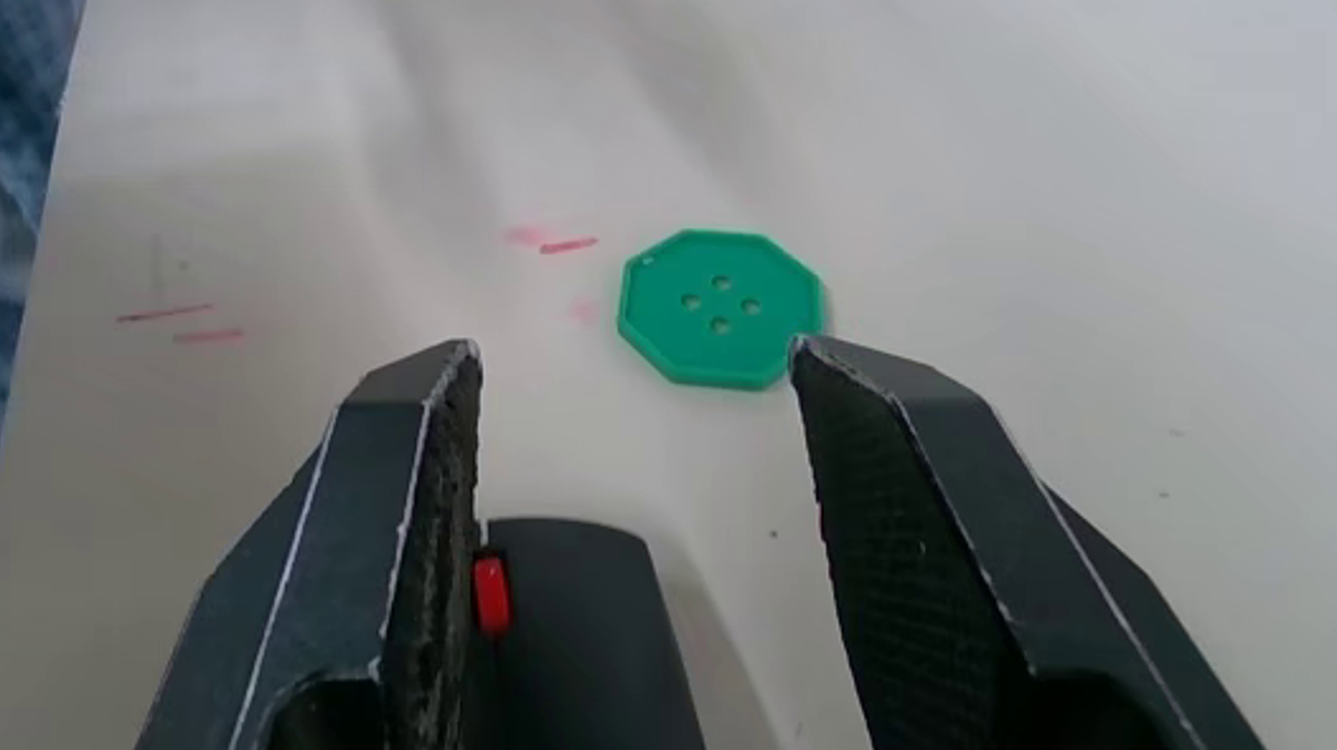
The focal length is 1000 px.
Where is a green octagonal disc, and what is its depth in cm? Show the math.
Pixel: (718, 301)
Edge pixels: (622, 301), (822, 317)
Size in pixels = √((822 - 622)² + (317 - 301)²) = 201 px
Physical size ≈ 4.5 cm
Distance = focal length · physical size / size in pixels = 1000 · 4.5 / 201 = 22.4 cm
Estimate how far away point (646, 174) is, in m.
0.271
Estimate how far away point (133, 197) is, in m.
0.267
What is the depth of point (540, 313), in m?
0.237
